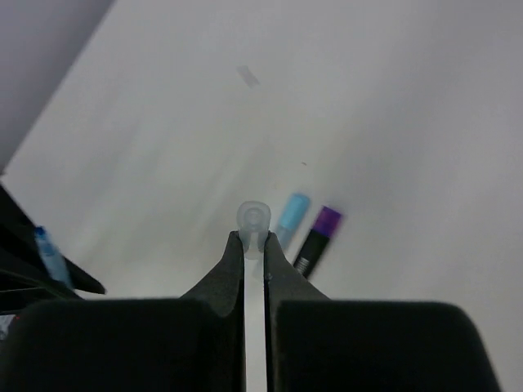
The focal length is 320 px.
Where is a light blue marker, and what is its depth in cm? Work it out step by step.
Position in the image: (51, 257)
Endpoints: (36, 227), (65, 285)
Span in pixels = √((65 - 36)² + (285 - 227)²) = 65 px
Physical span ≈ 5.1 cm
Distance = focal length × physical span / span in pixels = 320 × 5.1 / 65 = 25.1 cm
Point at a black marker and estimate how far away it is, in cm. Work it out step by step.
Position in the image: (320, 234)
Endpoints: (307, 236), (326, 247)
Span in pixels = √((326 - 307)² + (247 - 236)²) = 22 px
Physical span ≈ 2.6 cm
Distance = focal length × physical span / span in pixels = 320 × 2.6 / 22 = 37.8 cm
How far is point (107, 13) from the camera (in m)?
0.644
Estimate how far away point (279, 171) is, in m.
0.430
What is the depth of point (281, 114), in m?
0.450
